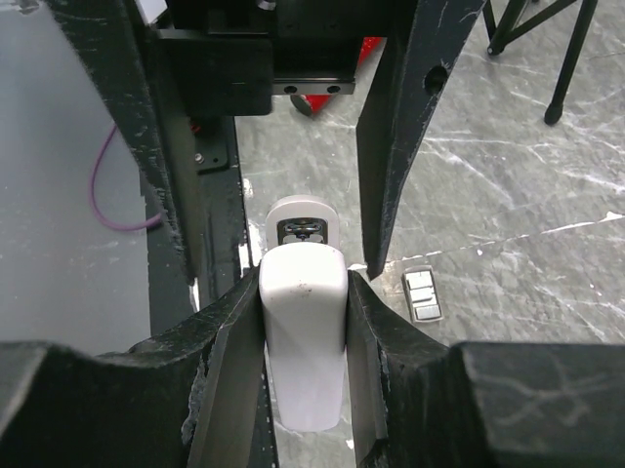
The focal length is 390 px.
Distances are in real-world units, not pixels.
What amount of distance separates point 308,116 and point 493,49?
26.2cm

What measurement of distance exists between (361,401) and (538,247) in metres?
0.416

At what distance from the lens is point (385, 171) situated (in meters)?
0.138

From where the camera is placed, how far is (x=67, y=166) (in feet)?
1.630

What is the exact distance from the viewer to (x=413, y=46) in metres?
0.113

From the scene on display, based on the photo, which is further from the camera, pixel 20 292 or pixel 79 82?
pixel 79 82

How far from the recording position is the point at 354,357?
10.7cm

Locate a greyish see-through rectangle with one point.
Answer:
(422, 295)

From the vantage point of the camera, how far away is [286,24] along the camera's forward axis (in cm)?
13.0

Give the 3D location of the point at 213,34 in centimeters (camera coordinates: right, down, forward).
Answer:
(-3.7, -7.0, 13.4)

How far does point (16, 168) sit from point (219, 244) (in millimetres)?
304

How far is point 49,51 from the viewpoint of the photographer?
567 mm

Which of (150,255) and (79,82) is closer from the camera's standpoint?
(150,255)

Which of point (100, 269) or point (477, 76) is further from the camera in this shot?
point (477, 76)

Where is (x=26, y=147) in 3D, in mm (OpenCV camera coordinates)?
(-394, -113, 511)

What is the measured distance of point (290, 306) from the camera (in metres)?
0.119

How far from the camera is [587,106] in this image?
0.488 meters
